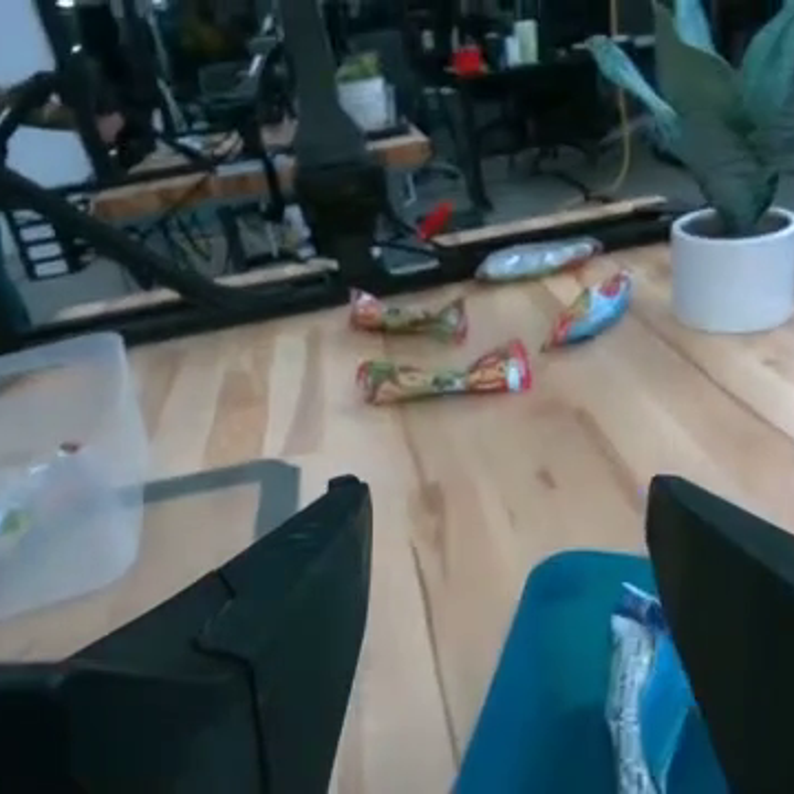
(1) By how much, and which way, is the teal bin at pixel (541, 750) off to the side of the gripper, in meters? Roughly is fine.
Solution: Estimate: 0.02 m right.
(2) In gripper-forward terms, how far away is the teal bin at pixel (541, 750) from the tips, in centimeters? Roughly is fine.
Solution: 10 cm forward.
